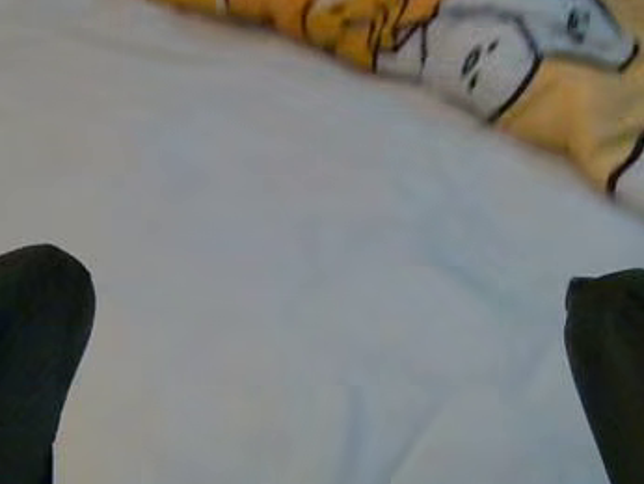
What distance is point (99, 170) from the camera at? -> The distance from the camera to point (99, 170) is 52.3 centimetres.
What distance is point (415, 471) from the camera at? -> The distance from the camera to point (415, 471) is 33.2 centimetres.
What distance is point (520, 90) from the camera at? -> The distance from the camera to point (520, 90) is 52.1 centimetres.
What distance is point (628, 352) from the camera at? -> The distance from the camera to point (628, 352) is 8.9 centimetres.
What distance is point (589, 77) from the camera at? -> The distance from the camera to point (589, 77) is 51.5 centimetres.
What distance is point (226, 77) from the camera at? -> The distance from the camera to point (226, 77) is 64.4 centimetres.
